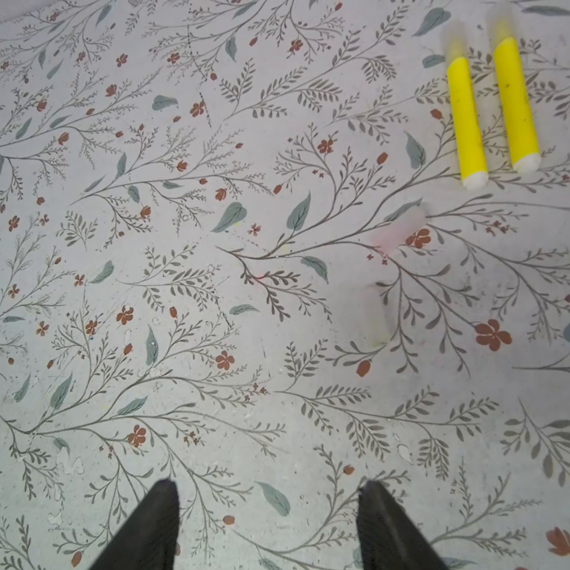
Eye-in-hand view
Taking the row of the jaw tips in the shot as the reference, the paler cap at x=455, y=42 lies above it.
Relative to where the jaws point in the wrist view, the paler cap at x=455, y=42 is 136 mm up.
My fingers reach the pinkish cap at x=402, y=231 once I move 95 mm to the right, 21 mm up and 171 mm forward.
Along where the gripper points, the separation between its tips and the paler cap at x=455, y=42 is 270 mm.
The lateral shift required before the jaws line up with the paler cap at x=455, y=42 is 152 mm to the right.
